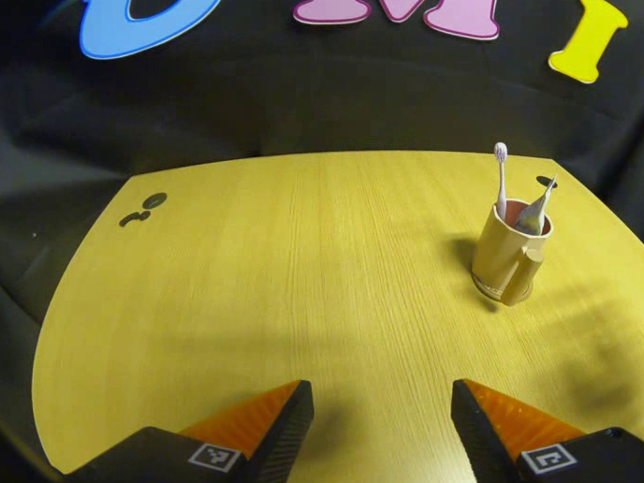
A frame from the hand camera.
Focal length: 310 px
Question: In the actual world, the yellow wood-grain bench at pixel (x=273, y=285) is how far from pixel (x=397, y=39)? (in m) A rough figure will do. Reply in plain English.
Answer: That's roughly 0.47 m.

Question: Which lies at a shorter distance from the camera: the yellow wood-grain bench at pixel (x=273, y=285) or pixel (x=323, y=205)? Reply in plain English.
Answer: the yellow wood-grain bench at pixel (x=273, y=285)

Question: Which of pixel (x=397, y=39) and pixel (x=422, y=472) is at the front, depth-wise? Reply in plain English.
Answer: Pixel (x=422, y=472).

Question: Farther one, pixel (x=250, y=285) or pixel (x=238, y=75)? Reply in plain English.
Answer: The farther one is pixel (x=238, y=75).

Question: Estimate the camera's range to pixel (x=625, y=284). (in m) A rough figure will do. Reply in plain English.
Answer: Roughly 0.28 m.

